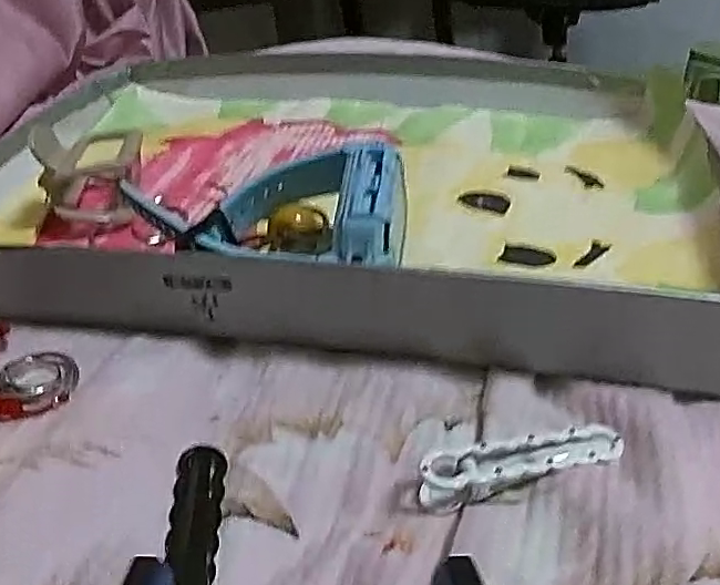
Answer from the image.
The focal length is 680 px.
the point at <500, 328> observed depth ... 19.3 centimeters
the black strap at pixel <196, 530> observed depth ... 15.4 centimeters
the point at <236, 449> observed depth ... 17.8 centimeters
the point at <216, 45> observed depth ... 125.3 centimeters
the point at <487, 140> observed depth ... 35.6 centimeters
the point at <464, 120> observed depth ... 38.0 centimeters
